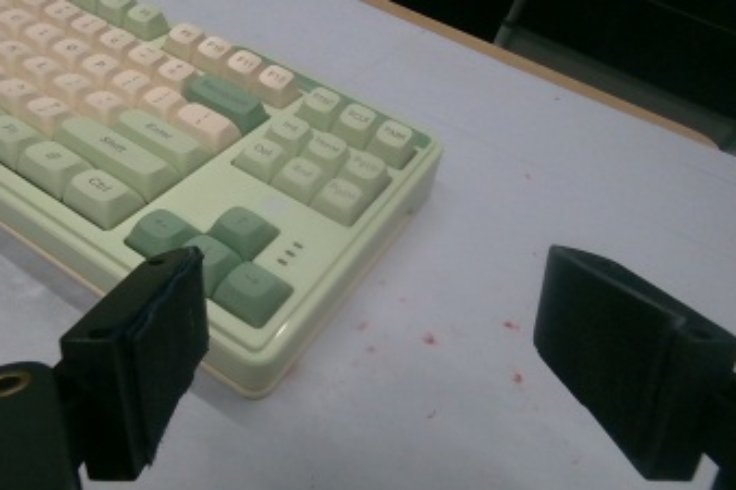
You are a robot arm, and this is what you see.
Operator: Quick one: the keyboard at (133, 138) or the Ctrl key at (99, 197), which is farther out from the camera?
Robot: the keyboard
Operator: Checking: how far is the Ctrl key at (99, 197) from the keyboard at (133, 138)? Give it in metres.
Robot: Roughly 0.039 metres.
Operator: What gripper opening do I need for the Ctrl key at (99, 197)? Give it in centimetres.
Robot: Approximately 2.4 centimetres.
